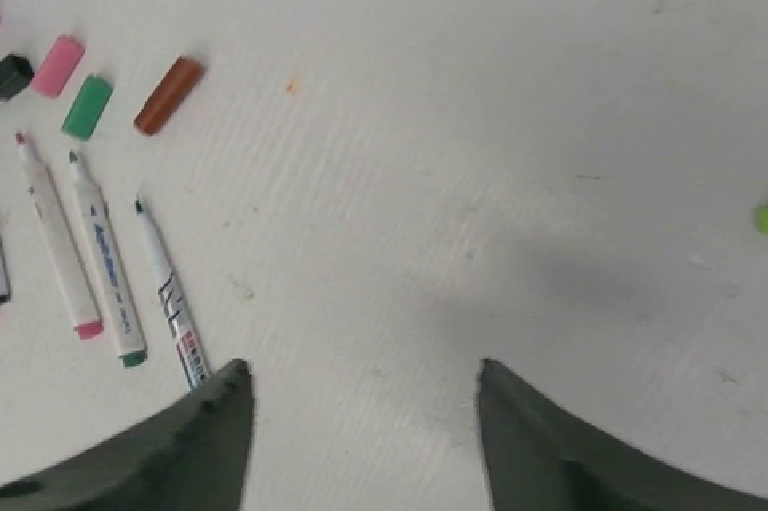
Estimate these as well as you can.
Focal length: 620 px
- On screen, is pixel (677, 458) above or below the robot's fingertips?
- below
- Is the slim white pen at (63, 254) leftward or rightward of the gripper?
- left
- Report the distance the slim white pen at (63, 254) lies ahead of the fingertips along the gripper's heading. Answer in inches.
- 5.4 in
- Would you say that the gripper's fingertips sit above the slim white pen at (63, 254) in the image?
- no
